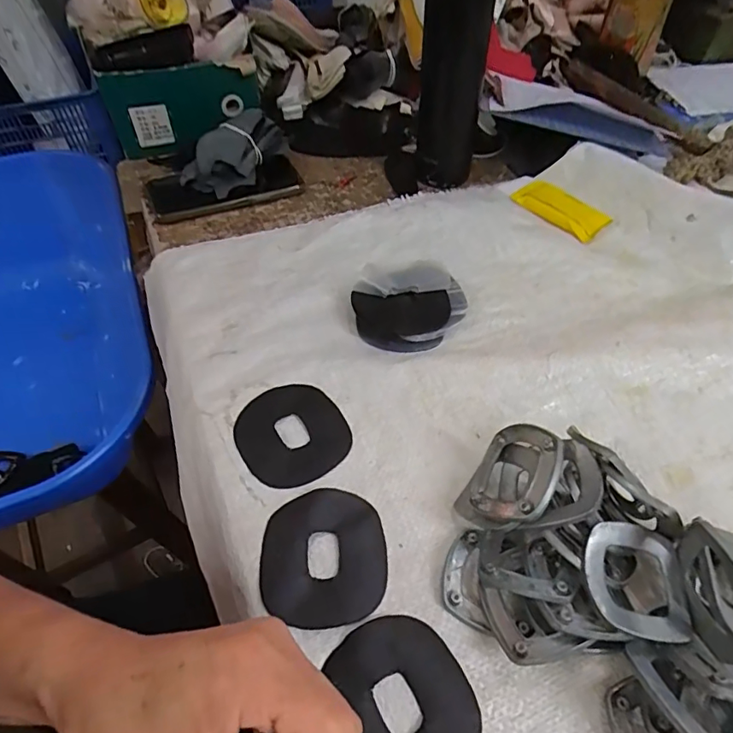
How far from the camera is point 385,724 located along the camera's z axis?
0.258 meters

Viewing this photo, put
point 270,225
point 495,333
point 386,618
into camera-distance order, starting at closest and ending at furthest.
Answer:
point 386,618 < point 495,333 < point 270,225

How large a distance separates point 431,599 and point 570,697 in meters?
0.086

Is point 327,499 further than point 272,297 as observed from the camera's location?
No

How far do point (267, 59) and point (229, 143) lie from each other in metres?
0.238

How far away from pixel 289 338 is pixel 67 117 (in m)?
1.616

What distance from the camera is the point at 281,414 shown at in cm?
37.6

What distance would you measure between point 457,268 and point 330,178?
21.5 centimetres

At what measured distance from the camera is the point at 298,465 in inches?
13.79

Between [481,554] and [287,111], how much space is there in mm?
584

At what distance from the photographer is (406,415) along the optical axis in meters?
0.380

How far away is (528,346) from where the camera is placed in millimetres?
424

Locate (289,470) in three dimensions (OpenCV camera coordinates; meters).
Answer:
(-0.053, 0.072, 0.347)

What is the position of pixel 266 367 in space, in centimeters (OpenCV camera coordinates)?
(-8.0, 0.1, 40.4)

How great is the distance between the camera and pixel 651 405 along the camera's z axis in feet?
1.269

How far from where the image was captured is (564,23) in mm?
720

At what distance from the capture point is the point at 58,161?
0.741 meters

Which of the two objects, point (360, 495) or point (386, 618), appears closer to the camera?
point (386, 618)

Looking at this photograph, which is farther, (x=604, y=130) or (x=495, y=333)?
(x=604, y=130)

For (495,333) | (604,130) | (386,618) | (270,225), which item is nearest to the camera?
(386,618)

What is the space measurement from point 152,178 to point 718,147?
25.91 inches

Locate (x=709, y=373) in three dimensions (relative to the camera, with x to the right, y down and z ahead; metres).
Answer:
(0.272, 0.006, 0.399)

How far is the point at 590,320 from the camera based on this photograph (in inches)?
17.31
